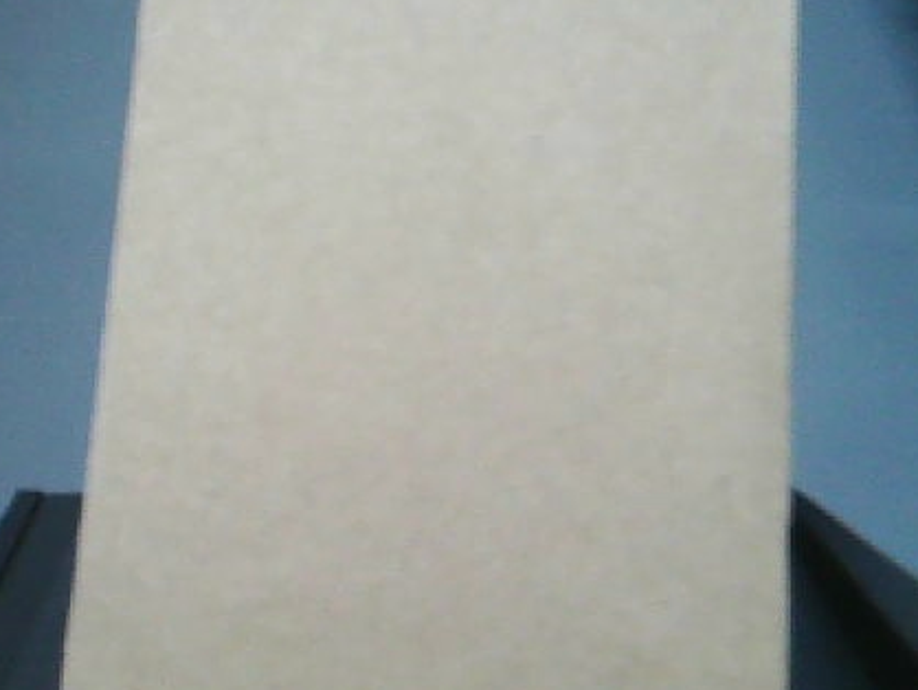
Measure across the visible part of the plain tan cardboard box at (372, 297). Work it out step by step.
Physical size ≈ 4.9 cm
Endpoints: (111, 294), (790, 304)
Size in the image = √((790 - 111)² + (304 - 294)²) = 679 px
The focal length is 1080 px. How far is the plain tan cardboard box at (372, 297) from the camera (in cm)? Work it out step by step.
Depth = focal length × physical size / size in the image = 1080 × 4.9 / 679 = 7.8 cm
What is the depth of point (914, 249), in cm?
138.1
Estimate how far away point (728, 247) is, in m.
0.079
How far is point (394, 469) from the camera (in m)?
0.077
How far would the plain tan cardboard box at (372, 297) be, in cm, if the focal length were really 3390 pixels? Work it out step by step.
Depth = focal length × physical size / size in the image = 3390 × 4.9 / 679 = 24.5 cm
